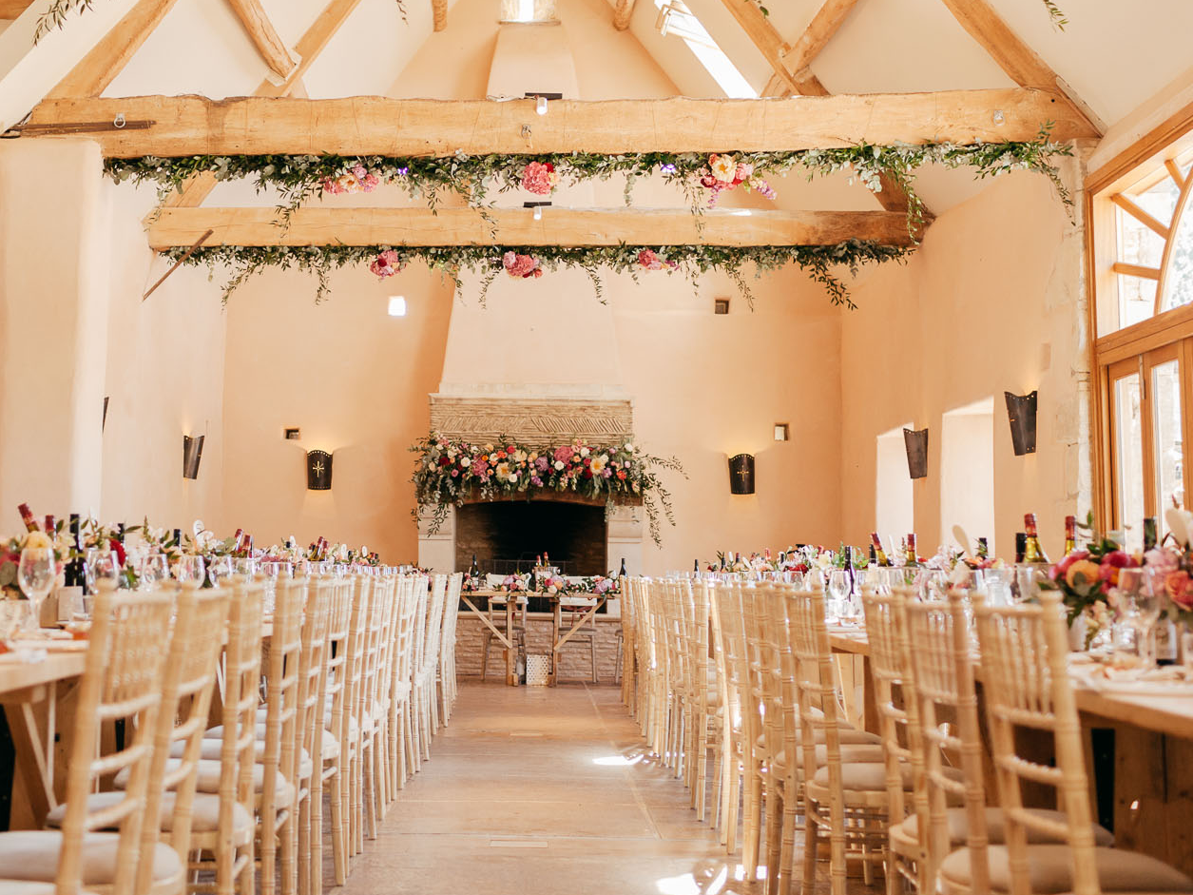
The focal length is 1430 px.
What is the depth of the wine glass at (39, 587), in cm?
305.9
